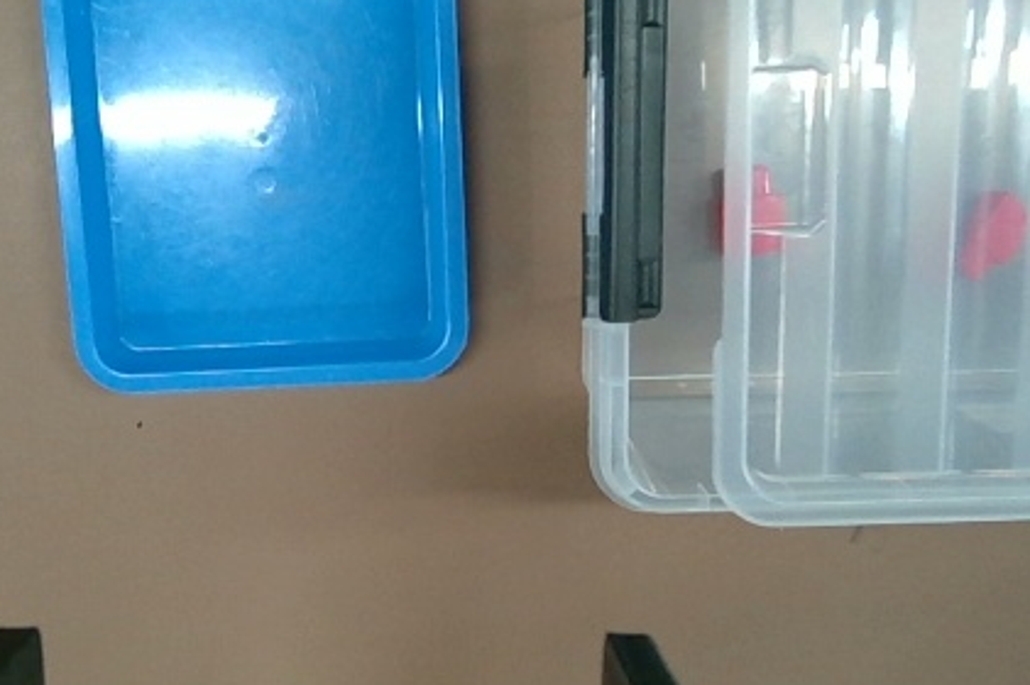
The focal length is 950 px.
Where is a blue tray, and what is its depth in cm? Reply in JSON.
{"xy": [253, 20], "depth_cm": 62.7}
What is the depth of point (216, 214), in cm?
64.7
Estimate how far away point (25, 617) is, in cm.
69.6
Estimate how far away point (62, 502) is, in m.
0.682
